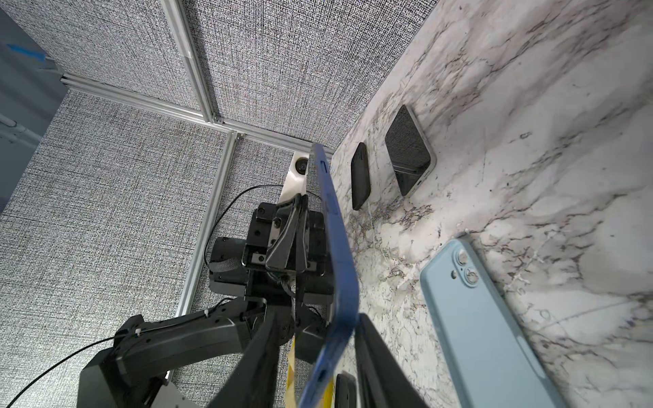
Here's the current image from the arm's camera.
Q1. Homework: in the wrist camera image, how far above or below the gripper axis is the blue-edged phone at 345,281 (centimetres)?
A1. Move 3.6 cm up.

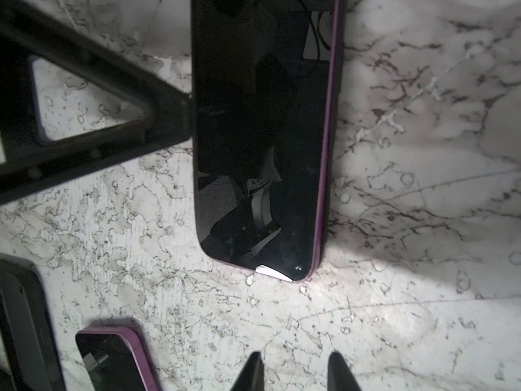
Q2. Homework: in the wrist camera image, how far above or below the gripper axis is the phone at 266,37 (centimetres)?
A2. Move 10.2 cm up.

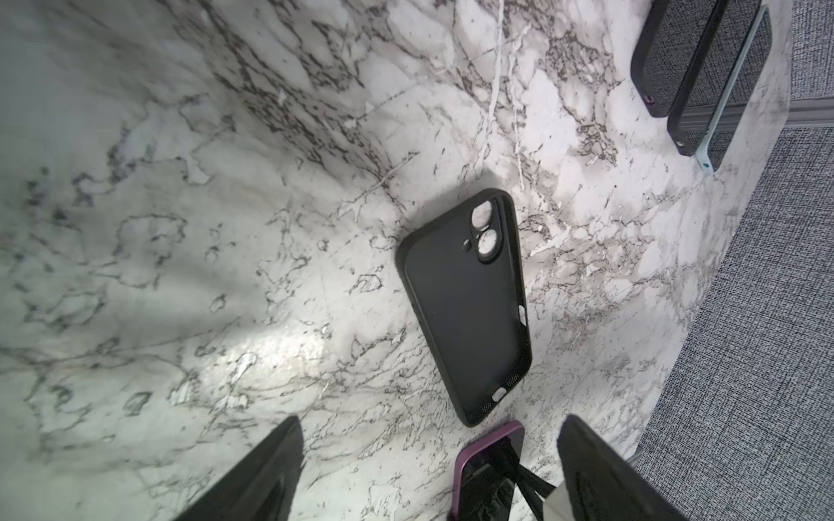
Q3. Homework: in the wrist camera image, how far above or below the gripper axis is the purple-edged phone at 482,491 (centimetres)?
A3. Move 18.4 cm down.

